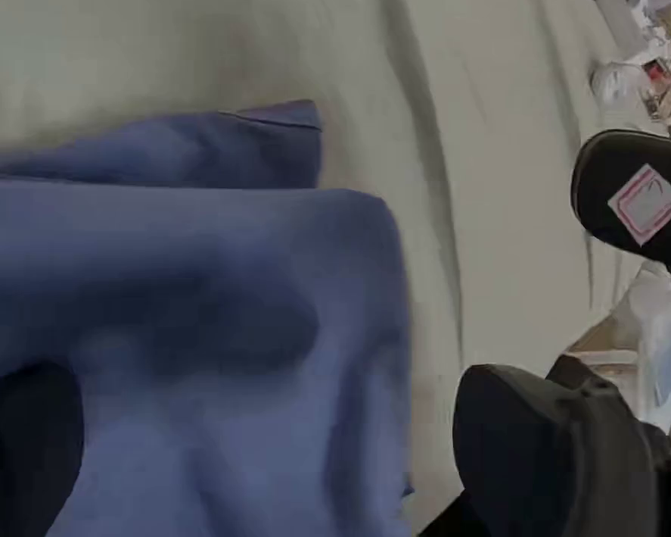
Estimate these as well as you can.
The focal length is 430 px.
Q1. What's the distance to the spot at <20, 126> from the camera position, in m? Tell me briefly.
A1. 0.122 metres or so.

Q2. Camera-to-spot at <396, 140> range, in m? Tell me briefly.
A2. Depth: 0.231 metres.

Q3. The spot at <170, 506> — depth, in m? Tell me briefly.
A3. Maybe 0.118 metres.

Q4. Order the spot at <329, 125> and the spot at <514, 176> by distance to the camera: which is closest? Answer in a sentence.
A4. The spot at <329, 125> is closer to the camera.

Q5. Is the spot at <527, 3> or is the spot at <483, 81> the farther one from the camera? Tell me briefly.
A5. Farther: the spot at <527, 3>

